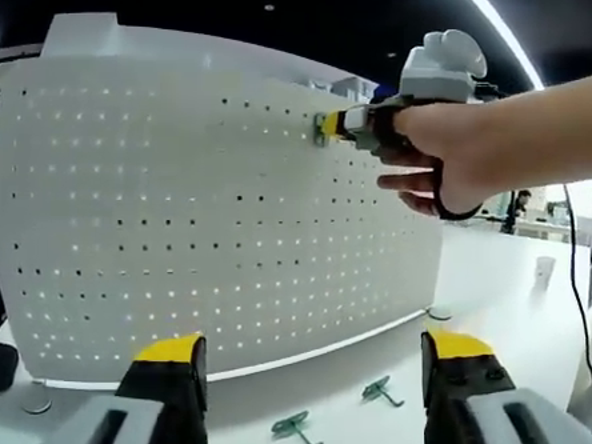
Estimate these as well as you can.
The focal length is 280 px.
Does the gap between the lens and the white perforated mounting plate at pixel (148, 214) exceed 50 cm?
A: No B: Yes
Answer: A
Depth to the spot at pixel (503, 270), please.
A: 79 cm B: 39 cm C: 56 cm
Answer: A
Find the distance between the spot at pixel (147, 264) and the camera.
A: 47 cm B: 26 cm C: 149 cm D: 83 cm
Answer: B
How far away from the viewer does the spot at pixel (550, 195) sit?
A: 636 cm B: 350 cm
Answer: B
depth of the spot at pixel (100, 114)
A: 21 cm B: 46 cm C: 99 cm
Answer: A
